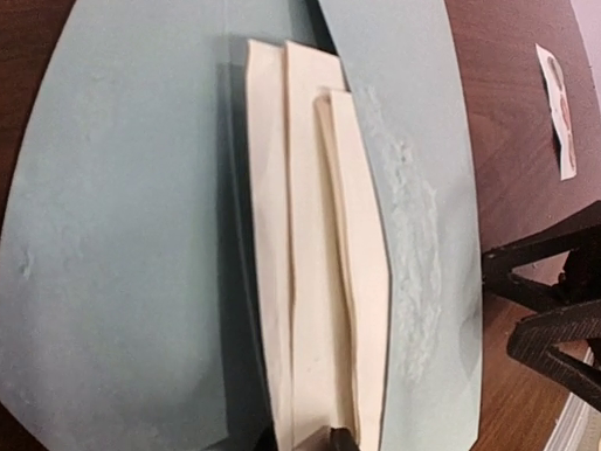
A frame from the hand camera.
Measured in 3D, the distance from the point at [123, 244] to the point at [234, 89] is forty-four millimetres.
The range offset of the point at [439, 63] beyond the point at [294, 46] is fifty-four millimetres.
The estimated depth of the point at [352, 217] from the camera is one hundred one millimetres.
By my estimate, the point at [313, 210] is ninety-three millimetres from the camera.
The camera sees the point at [234, 89] at a depth of eighty-eight millimetres.
Looking through the camera, the point at [123, 244] is about seventy-one millimetres away.
The point at [333, 48] appears at a camera distance of one hundred eight millimetres.
